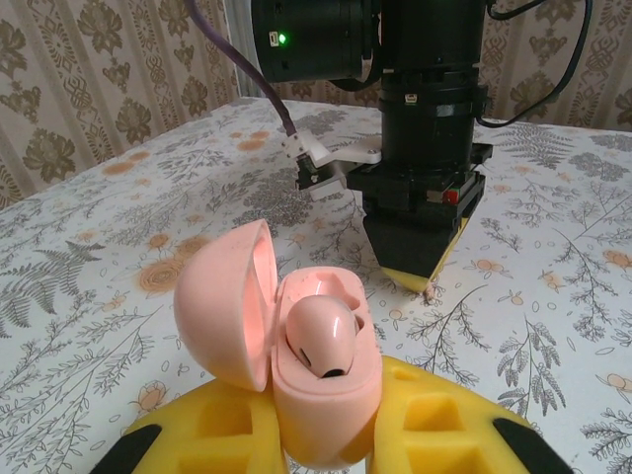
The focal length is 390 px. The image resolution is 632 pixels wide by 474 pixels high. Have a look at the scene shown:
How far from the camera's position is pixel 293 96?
2.616 feet

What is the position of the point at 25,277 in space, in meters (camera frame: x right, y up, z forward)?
(-0.258, -0.035, 0.334)

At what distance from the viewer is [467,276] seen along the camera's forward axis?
302mm

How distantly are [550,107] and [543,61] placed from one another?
6.9 centimetres

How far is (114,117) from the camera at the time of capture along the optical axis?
581mm

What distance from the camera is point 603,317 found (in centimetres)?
25.9

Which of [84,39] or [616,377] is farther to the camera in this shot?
[84,39]

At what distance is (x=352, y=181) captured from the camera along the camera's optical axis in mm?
235

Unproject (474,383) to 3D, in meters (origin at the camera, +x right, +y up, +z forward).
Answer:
(0.092, -0.086, 0.226)

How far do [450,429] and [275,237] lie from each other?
30.4 centimetres

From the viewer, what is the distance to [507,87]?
604mm

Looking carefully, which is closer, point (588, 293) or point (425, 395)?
point (425, 395)

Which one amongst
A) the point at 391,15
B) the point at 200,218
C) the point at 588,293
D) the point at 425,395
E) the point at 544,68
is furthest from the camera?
the point at 544,68

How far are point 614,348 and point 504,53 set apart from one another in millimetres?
498

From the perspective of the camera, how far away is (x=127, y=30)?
569mm

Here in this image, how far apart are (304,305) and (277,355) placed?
1.0 cm

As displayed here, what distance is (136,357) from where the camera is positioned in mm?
256

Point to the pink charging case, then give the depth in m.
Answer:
(321, 399), 0.061 m
